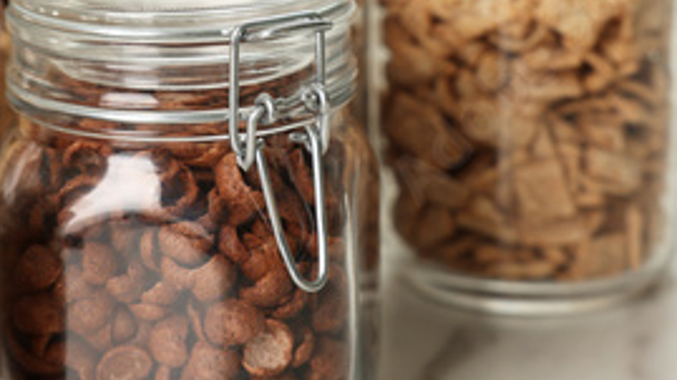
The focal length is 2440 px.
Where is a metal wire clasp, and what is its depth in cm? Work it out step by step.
Location: (303, 137)
Endpoints: (273, 18), (303, 290)
Size in pixels = sqrt((303 - 273)^2 + (290 - 18)^2) = 274 px
Physical size ≈ 7.3 cm
Distance = focal length * physical size / size in pixels = 2440 * 7.3 / 274 = 65.0 cm
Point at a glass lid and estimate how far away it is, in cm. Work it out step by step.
Location: (179, 18)
Endpoints: (8, 23), (353, 11)
Size in pixels = sqrt((353 - 8)^2 + (23 - 11)^2) = 345 px
Physical size ≈ 9.4 cm
Distance = focal length * physical size / size in pixels = 2440 * 9.4 / 345 = 66.5 cm
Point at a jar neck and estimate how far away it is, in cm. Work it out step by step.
Location: (177, 86)
Endpoints: (8, 89), (353, 84)
Size in pixels = sqrt((353 - 8)^2 + (89 - 84)^2) = 345 px
Physical size ≈ 9.3 cm
Distance = focal length * physical size / size in pixels = 2440 * 9.3 / 345 = 65.8 cm
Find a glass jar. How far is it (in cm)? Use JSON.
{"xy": [179, 222], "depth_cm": 65.1}
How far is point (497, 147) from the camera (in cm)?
79.3
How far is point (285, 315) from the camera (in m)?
0.66
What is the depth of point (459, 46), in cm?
79.4
